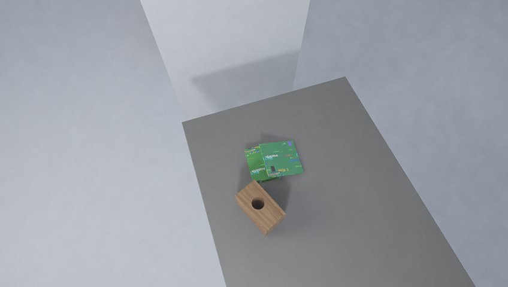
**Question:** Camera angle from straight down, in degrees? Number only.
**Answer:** 27

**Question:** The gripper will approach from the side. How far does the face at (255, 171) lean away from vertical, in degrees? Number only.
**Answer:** 90

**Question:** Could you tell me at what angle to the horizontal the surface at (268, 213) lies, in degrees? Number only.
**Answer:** 0

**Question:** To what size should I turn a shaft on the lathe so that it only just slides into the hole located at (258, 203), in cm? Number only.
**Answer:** 2.9

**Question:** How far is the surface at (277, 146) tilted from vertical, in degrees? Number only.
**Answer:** 76

